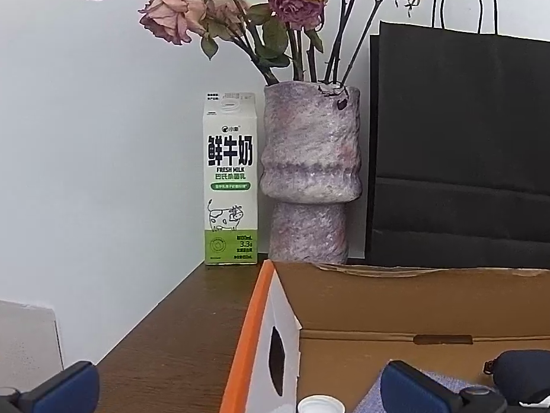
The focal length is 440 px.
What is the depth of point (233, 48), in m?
0.622
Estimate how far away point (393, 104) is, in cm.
49.2
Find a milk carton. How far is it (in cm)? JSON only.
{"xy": [231, 179], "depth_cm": 57.3}
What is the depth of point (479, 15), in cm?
50.2
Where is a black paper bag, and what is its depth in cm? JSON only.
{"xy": [464, 149], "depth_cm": 48.2}
